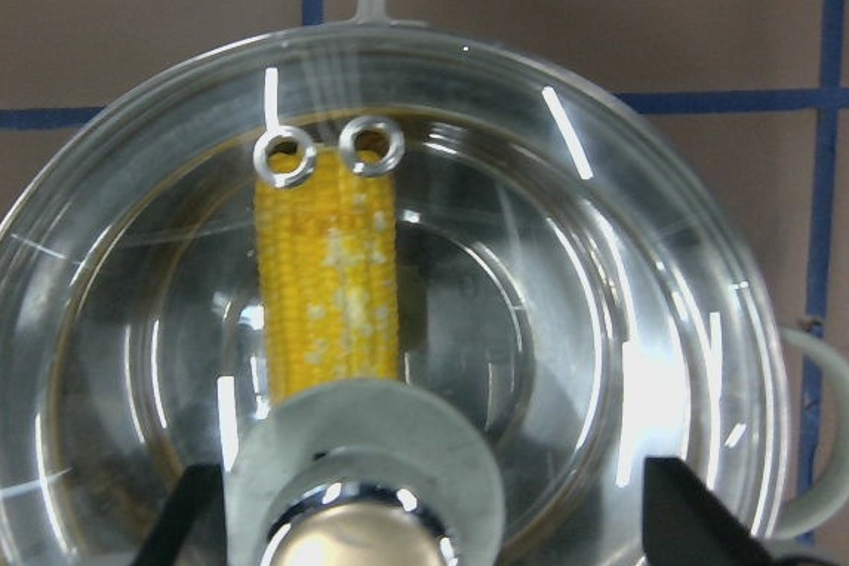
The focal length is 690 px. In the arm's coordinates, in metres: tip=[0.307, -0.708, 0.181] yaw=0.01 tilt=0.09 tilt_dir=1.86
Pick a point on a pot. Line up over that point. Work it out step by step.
Pot: pixel (538, 292)
Where the gripper would land: (427, 469)
Error right in the image ≈ 0.052 m
Error up in the image ≈ 0.024 m
Image right, in the arm's axes = (cos(yaw), sin(yaw)) = (cos(0.01), sin(0.01)) = (1.000, 0.010)
Image up, in the arm's axes = (-sin(yaw), cos(yaw)) = (-0.010, 1.000)
Move = error right × image right + error up × image up = 0.052 × (1.000, 0.010) + 0.024 × (-0.010, 1.000) = (0.052, 0.025) m
New position = tip + move = (0.307, -0.708) + (0.052, 0.025) = (0.359, -0.683) m
Distance to move = √(0.052² + 0.025²) = 0.058 m
Already lined up (within 0.02 m)? 0.058 ≥ 0.02, so no
